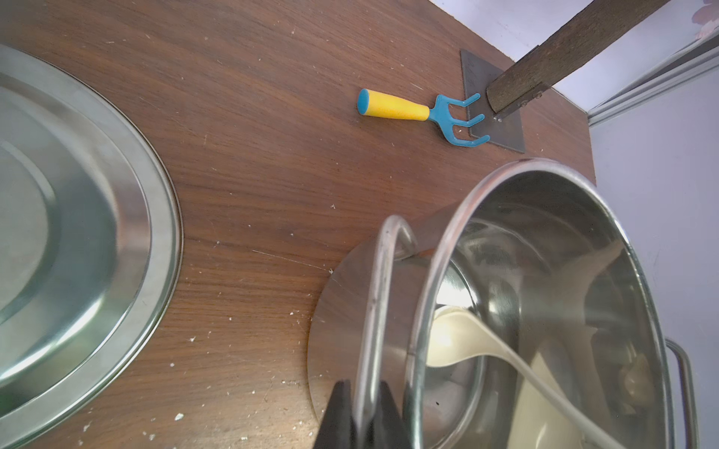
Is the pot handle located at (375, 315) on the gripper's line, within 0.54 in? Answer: nope
